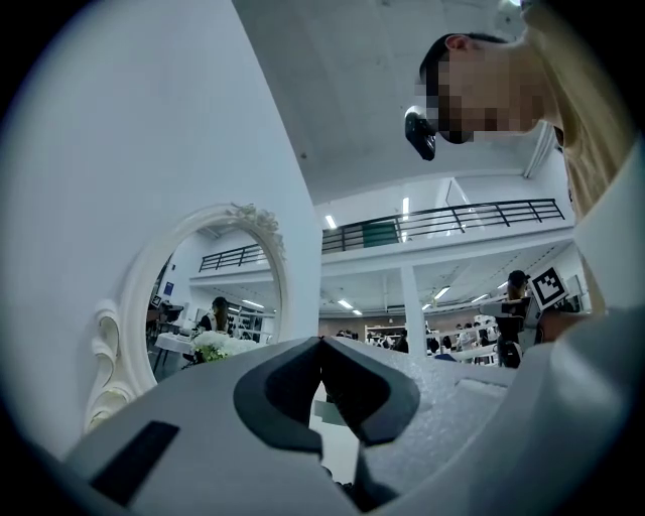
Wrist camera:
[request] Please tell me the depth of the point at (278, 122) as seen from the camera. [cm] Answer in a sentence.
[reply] From the lens, the point at (278, 122) is about 80.3 cm away.
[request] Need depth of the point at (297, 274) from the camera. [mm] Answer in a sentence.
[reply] The estimated depth of the point at (297, 274) from the camera is 724 mm.
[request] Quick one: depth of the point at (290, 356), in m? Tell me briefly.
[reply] The point at (290, 356) sits 0.077 m from the camera.
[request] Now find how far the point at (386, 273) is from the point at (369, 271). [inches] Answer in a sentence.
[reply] In the real scene, the point at (369, 271) and the point at (386, 273) are separated by 15.5 in, point to point.
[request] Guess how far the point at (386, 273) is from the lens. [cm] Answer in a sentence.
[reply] The camera sees the point at (386, 273) at a depth of 290.2 cm.
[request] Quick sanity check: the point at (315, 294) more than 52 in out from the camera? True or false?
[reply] false
